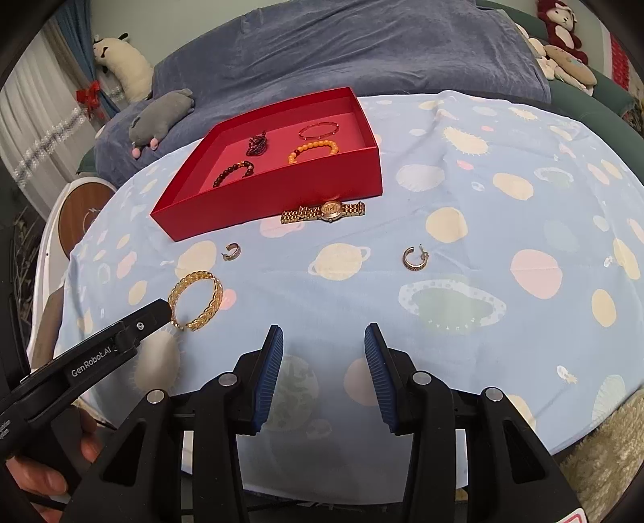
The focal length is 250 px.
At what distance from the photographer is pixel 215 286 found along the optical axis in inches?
7.62

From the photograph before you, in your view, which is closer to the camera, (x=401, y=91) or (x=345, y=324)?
(x=345, y=324)

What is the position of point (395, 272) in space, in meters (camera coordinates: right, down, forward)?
(0.049, 0.002, 0.166)

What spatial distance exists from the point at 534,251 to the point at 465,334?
97mm

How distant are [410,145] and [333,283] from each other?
0.668ft

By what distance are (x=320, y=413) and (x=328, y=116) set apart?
0.408m

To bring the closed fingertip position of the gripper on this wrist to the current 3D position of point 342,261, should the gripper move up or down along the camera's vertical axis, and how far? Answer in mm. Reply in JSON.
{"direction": "up", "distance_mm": 43}

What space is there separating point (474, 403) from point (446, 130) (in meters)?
0.304

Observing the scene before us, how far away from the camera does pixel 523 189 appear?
18.1 cm

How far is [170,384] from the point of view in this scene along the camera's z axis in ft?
0.508

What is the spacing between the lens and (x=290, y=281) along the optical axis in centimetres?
18.4

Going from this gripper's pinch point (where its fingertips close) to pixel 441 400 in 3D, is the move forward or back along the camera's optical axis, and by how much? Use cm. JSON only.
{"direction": "back", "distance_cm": 6.5}

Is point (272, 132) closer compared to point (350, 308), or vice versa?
point (350, 308)

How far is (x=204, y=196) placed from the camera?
0.682ft

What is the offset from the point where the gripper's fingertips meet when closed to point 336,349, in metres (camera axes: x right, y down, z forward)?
(0.007, 0.011, 0.017)

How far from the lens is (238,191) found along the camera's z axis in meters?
0.208

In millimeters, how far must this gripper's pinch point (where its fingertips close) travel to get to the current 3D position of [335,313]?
33

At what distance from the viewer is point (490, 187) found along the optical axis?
19.1cm

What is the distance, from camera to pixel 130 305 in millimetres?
218

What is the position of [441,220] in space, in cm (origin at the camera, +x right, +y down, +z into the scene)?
(9.3, -4.0, 17.9)

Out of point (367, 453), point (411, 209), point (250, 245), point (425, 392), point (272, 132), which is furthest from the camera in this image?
point (272, 132)

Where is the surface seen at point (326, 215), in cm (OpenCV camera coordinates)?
(0.3, -4.8, 21.1)

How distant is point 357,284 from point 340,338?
0.131 feet

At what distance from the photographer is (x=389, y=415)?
72 mm

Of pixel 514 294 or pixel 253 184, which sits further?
pixel 253 184

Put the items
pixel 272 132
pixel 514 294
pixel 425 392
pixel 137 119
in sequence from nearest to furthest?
pixel 425 392, pixel 514 294, pixel 272 132, pixel 137 119

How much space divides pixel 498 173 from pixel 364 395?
0.246 meters
